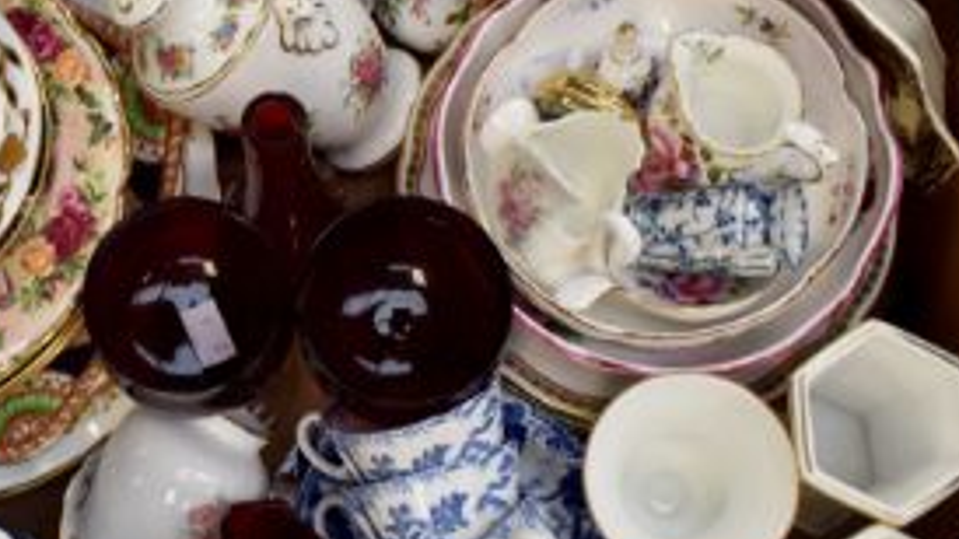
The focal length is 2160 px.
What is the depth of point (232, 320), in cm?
84.8
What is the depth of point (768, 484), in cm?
84.4
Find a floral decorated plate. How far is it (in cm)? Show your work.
Position in the image: (698, 344)
Endpoints: (453, 47), (848, 309)
Span in pixels = √((848 − 453)² + (309 − 47)²) = 474 px
Physical span ≈ 19.1 cm
Distance from the camera = focal length × physical span ÷ span in pixels = 2160 × 19.1 ÷ 474 = 87.0 cm
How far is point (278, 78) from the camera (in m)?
0.86
